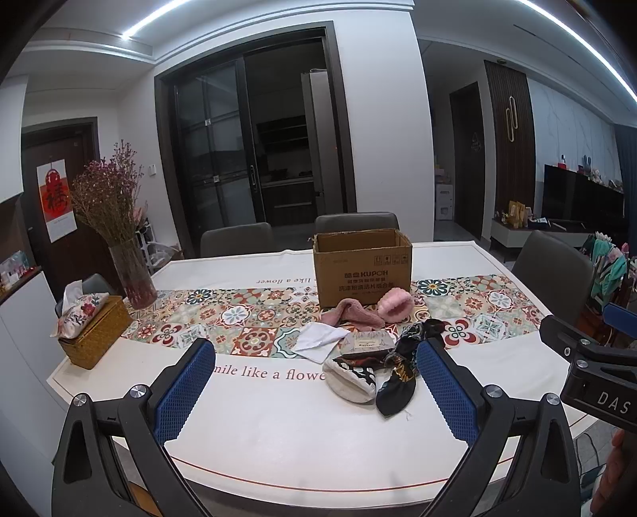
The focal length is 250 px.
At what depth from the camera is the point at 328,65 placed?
126.7 centimetres

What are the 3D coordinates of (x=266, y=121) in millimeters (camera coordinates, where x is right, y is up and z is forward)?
(-773, 2327, 3256)

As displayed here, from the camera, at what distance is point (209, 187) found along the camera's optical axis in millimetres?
1837

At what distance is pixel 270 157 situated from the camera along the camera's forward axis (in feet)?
12.140

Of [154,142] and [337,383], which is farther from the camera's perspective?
[154,142]

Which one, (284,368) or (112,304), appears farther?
(112,304)

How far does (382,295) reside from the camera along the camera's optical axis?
0.583 meters

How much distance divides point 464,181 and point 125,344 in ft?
12.920

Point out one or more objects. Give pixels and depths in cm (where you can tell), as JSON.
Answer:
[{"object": "wicker tissue box", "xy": [94, 330]}, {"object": "grey folded pack", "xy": [366, 342], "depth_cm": 44.0}, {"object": "white cloth", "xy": [320, 341], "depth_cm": 48.9}, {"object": "black-and-white sock", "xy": [350, 378], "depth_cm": 35.0}, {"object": "pink fluffy slipper", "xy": [394, 304], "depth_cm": 50.8}, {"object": "open cardboard box", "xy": [362, 271], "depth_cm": 55.5}]

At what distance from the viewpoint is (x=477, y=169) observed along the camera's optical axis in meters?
2.473

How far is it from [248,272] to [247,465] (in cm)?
67.3

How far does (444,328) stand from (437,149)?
13.425ft

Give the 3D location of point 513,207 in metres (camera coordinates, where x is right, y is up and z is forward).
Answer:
(2.126, 0.679, 1.926)

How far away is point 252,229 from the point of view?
1.052 metres

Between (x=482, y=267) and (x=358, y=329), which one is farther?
(x=482, y=267)

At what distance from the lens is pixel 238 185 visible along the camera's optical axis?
1818 mm

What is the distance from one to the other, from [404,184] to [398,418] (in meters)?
1.589

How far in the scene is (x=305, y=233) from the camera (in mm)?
3414
